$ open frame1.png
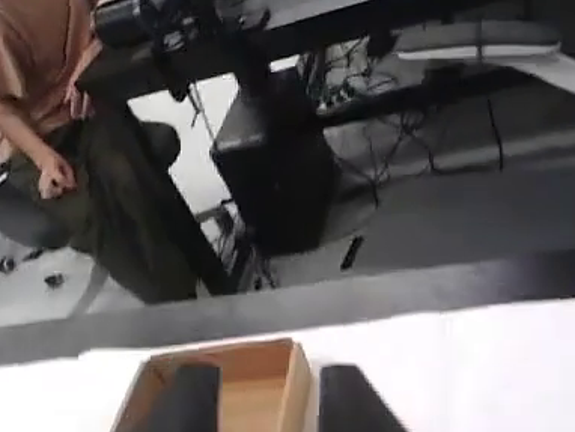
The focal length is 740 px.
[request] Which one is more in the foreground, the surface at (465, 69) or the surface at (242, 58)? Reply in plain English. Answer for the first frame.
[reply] The surface at (242, 58), it seems.
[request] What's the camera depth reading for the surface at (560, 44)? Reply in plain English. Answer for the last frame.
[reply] The surface at (560, 44) sits about 1.14 m away.
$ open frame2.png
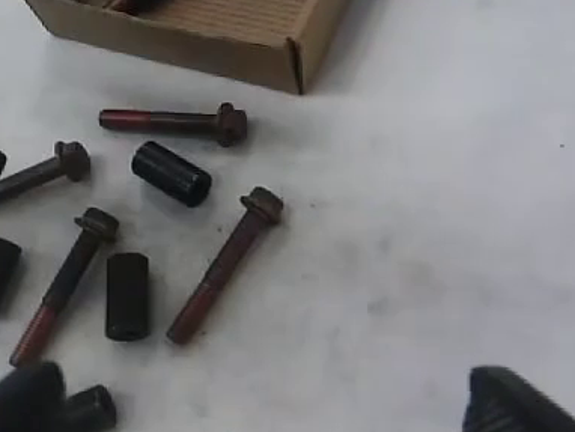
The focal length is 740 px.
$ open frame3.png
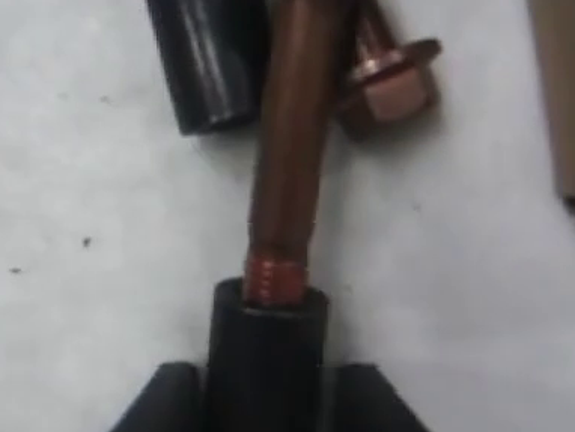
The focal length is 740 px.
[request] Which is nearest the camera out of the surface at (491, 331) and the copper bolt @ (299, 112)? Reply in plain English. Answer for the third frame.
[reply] It looks like the copper bolt @ (299, 112) is nearer.
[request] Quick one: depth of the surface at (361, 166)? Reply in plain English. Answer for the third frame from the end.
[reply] Depth: 2.13 m.
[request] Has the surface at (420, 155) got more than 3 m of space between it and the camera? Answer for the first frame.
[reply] No.
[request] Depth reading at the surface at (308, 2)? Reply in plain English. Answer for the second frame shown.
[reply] Maybe 0.32 m.
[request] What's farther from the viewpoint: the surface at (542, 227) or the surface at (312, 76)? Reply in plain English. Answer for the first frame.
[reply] The surface at (312, 76) sits farther back.
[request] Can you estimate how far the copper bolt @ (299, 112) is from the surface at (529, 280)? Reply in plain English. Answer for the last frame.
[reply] Approximately 0.05 m.
